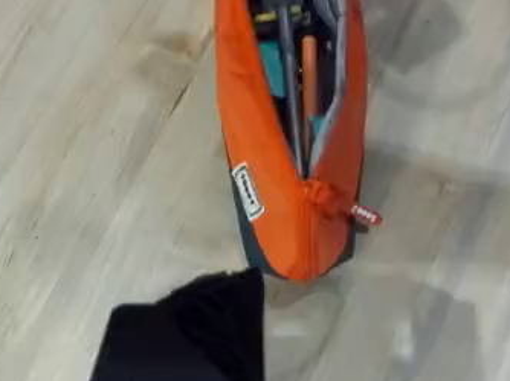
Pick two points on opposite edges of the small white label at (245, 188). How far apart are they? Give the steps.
True size ~ 3.5 cm
Edge pixels: (237, 167), (257, 216)
Size in the image = sqrt((257 - 237)**2 + (216 - 167)**2) = 53 px
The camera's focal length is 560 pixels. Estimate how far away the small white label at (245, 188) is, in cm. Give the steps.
Depth = focal length * true size / size in the image = 560 * 3.5 / 53 = 37.0 cm
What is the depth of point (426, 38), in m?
0.438
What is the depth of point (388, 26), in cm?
44.0
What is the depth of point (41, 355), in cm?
40.2
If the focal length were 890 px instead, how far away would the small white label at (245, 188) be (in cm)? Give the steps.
Depth = focal length * true size / size in the image = 890 * 3.5 / 53 = 58.8 cm
